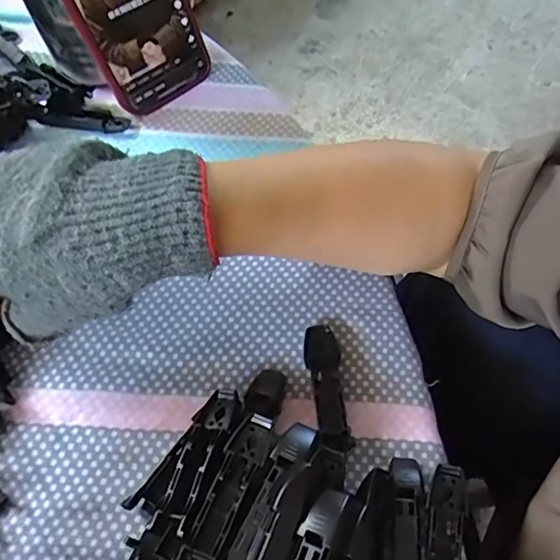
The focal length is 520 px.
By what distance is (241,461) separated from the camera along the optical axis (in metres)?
0.241

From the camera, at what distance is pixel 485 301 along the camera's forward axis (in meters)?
0.285

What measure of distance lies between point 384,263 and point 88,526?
0.657ft

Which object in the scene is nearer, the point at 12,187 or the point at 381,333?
the point at 12,187

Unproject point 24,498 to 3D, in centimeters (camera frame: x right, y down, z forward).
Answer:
(-12.2, 10.6, 26.6)

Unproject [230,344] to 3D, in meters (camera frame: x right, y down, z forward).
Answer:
(-0.026, 0.036, 0.295)

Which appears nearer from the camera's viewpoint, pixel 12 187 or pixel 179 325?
pixel 12 187

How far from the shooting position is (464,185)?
0.936ft

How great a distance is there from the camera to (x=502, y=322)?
295 millimetres

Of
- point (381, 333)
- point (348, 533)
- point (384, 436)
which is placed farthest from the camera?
point (381, 333)

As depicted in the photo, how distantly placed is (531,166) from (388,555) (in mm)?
199

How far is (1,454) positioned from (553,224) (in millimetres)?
301

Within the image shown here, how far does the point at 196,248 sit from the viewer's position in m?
0.228

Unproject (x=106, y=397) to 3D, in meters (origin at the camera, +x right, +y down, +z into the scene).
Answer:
(-0.090, 0.062, 0.286)

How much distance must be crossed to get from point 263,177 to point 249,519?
15.3 centimetres

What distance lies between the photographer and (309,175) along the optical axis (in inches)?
10.12

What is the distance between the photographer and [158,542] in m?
0.226

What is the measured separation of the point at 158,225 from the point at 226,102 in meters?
0.207

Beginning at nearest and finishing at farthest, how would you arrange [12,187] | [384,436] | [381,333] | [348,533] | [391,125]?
[348,533] → [12,187] → [384,436] → [381,333] → [391,125]

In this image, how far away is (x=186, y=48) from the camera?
1.278ft

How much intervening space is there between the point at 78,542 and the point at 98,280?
12.7 cm

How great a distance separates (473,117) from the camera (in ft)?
4.718
